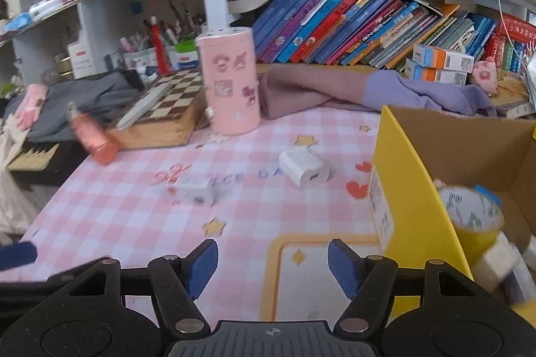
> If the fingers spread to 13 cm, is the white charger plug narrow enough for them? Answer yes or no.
yes
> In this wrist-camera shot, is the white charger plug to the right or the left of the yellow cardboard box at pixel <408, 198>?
left
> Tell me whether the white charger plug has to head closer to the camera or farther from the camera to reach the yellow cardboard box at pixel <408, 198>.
closer
